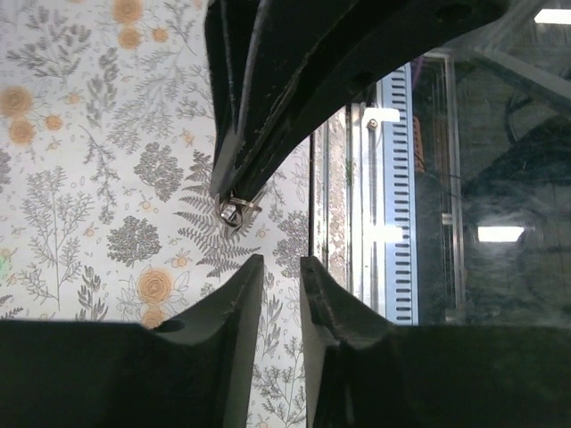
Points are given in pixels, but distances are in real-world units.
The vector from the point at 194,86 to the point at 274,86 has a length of 37.6 centimeters.
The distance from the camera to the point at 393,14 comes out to 8.2 centimeters.
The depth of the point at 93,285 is 39.9 centimeters.
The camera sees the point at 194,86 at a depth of 43.9 centimeters.
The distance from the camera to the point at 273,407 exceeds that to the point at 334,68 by 29.4 centimeters.
